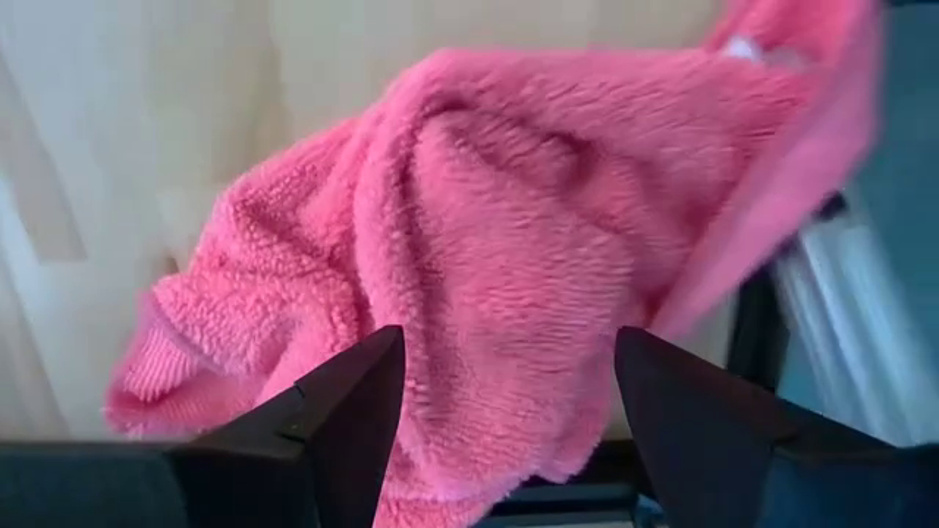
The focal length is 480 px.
teleop check: sideways distance from claw to the pink towel located at (559, 191)? Tell me briefly.
Should be 0.5 inches to the right.
How far away along the pointing direction is the pink towel located at (559, 191) from the gripper fingertips? Tell me briefly.
About 1.2 inches.
how much up/down does the arm need to go, in the end effector's frame, to face the pink towel located at (559, 191) straight on
Tell me briefly.
1.2 inches up relative to the gripper axis.
